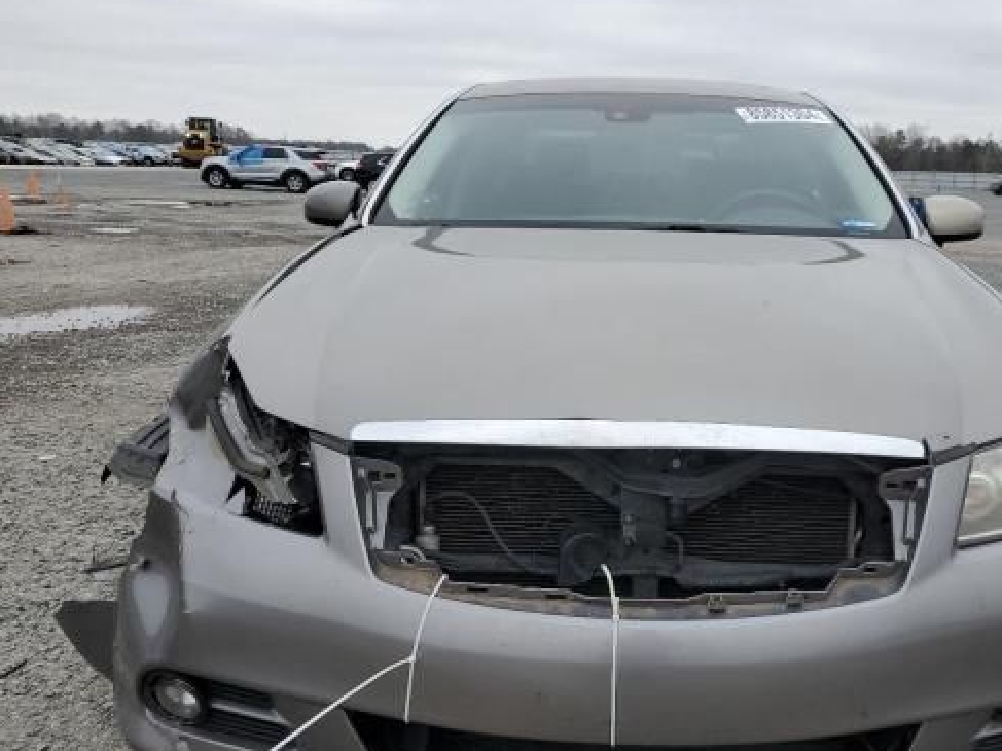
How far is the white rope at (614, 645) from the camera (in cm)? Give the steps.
Edges: (608, 566), (616, 746)
True size ≈ 27.5 cm
Apparent size = √((616 - 608)² + (746 - 566)²) = 180 px
Focal length ≈ 1070 px
Depth = focal length · true size / apparent size = 1070 · 27.5 / 180 = 163.5 cm
